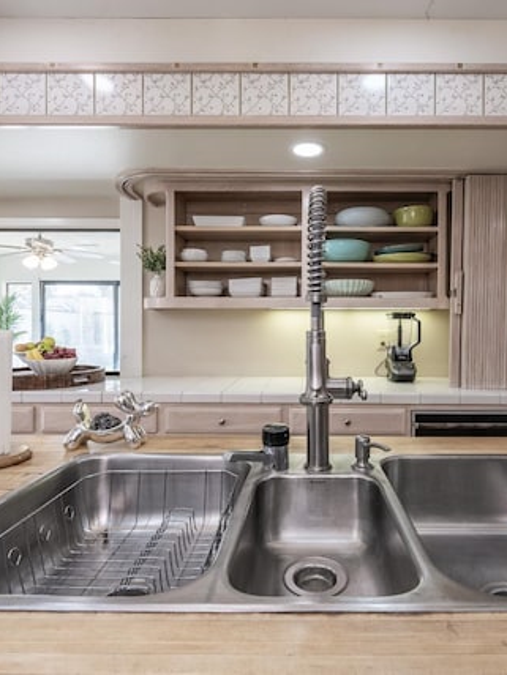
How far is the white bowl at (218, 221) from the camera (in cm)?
275.0
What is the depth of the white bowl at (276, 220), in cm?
274.6
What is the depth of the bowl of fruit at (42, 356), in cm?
256.8
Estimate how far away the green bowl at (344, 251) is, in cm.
272.3
